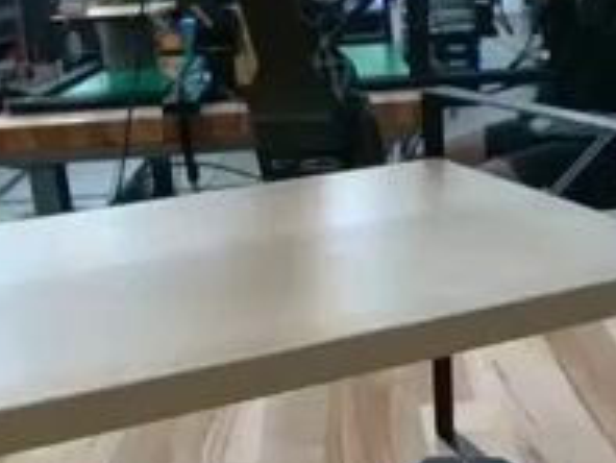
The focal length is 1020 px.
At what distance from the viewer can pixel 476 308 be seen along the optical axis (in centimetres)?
28.6

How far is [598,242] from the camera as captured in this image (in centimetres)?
34.0

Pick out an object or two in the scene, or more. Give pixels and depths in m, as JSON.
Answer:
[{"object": "table", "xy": [282, 276], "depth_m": 0.329}, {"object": "board", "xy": [95, 323], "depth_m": 0.298}]

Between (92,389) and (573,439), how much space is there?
13.33 inches

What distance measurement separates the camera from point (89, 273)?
0.35 metres

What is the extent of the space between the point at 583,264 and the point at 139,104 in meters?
1.56

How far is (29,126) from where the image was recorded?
1723 millimetres

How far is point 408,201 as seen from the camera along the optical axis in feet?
1.37

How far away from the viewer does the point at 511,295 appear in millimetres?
293

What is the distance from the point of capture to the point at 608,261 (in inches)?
12.56

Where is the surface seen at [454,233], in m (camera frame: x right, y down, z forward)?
(0.053, 0.001, 0.364)

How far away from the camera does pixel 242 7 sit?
0.66m

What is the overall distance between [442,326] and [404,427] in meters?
0.28

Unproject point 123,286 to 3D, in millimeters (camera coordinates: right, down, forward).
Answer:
(-59, 19, 336)
